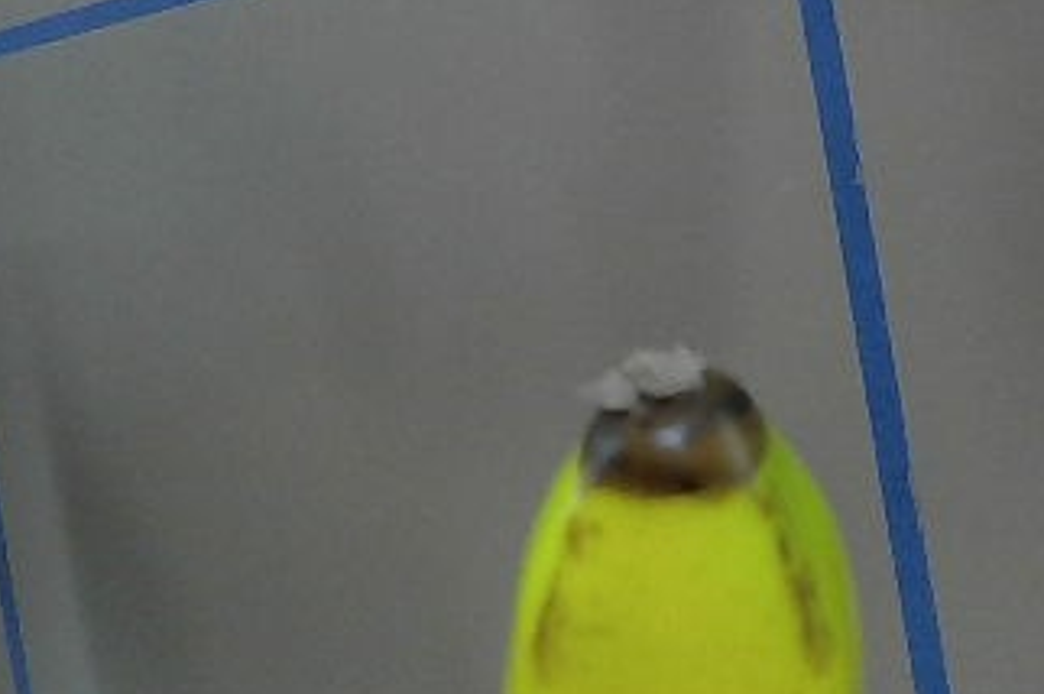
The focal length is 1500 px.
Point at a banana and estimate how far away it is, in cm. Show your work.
Pixel: (682, 666)
Edge pixels: (513, 634), (857, 634)
Apparent size = 857 - 513 = 344 px
Actual size ~ 3.1 cm
Depth = focal length * actual size / apparent size = 1500 * 3.1 / 344 = 13.5 cm
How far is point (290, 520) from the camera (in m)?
0.55
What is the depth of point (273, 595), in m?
0.56
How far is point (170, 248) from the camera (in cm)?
57.2
